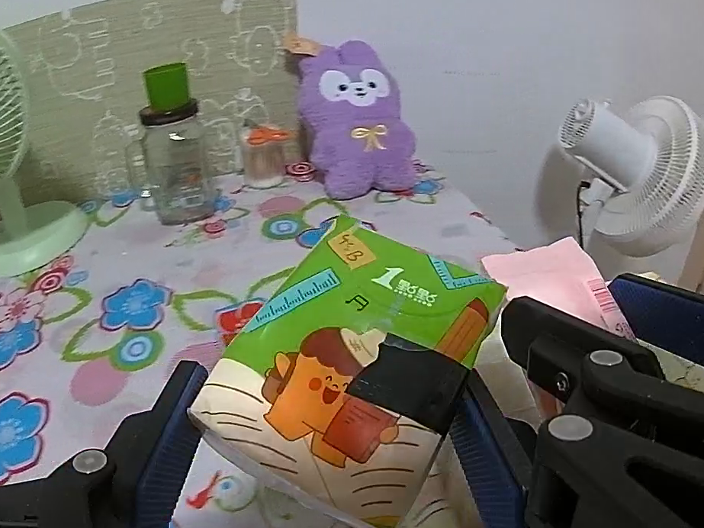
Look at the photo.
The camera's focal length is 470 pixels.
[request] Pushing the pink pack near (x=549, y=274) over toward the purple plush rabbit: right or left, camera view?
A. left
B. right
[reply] A
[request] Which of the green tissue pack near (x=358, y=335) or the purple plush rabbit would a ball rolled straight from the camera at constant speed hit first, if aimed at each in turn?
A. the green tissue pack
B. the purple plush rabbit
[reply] A
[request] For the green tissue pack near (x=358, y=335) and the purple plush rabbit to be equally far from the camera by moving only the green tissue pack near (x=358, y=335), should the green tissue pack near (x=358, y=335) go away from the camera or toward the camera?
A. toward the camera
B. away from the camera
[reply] B
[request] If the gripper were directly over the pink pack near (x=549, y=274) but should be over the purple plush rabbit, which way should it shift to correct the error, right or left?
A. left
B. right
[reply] A
